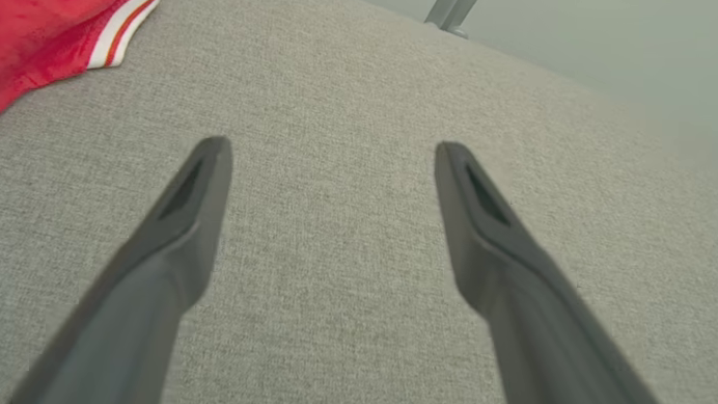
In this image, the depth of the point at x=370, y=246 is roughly 24 cm.
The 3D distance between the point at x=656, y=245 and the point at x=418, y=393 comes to 21 cm.
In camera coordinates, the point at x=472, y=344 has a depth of 23 cm.
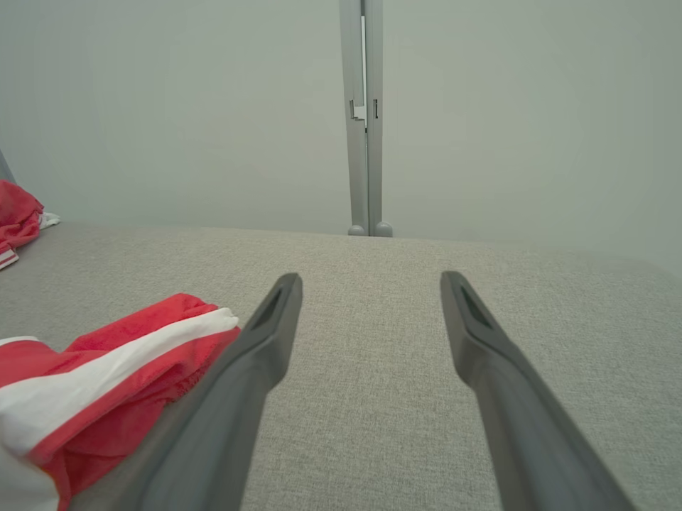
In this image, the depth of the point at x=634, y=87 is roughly 54 cm.
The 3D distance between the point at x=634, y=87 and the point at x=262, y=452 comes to 74 cm.
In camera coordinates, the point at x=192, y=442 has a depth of 6 cm.
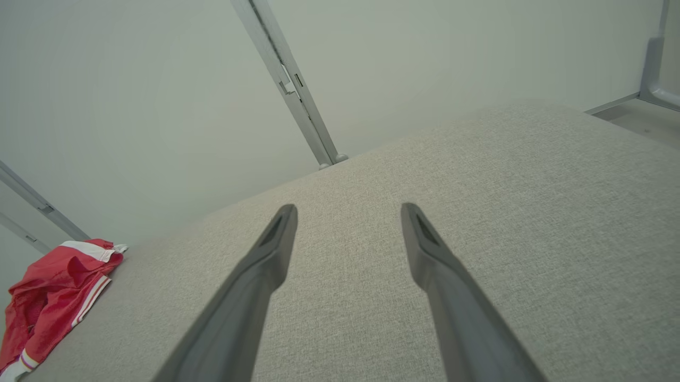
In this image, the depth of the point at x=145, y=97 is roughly 68 cm.
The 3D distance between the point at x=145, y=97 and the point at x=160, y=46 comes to 14 cm.
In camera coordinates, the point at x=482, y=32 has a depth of 62 cm.
